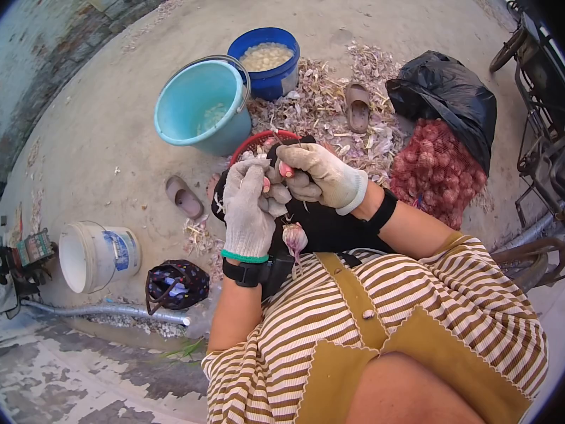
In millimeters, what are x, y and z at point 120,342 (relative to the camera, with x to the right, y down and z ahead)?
(-934, 769, 836)

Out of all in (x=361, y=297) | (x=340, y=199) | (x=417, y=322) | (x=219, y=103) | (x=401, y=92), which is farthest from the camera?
(x=219, y=103)

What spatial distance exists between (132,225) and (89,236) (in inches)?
12.83

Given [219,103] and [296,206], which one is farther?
[219,103]

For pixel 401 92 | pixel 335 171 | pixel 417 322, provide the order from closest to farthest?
pixel 417 322 < pixel 335 171 < pixel 401 92

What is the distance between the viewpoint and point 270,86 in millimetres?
699

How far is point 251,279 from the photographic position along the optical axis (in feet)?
0.954

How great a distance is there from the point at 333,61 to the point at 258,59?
373 millimetres

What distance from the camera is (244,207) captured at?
263 mm

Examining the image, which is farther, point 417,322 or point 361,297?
point 361,297

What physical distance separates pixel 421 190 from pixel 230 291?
29.22 inches

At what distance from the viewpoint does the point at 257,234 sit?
28.3 centimetres

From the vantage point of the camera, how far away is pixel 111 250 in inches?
26.93

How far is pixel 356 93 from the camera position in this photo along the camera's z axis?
0.742 m

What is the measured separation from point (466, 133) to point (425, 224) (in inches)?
21.68

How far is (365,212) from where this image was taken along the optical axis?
29.0 centimetres

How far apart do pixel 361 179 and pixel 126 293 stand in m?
1.222

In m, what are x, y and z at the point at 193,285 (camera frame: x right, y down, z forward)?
(-0.330, 0.275, 0.734)

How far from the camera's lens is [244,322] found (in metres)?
0.281

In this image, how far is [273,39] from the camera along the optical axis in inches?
25.99

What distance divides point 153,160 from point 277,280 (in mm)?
921

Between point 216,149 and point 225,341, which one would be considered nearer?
point 225,341

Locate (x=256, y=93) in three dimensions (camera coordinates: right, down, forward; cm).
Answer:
(-9.6, -46.3, 75.4)
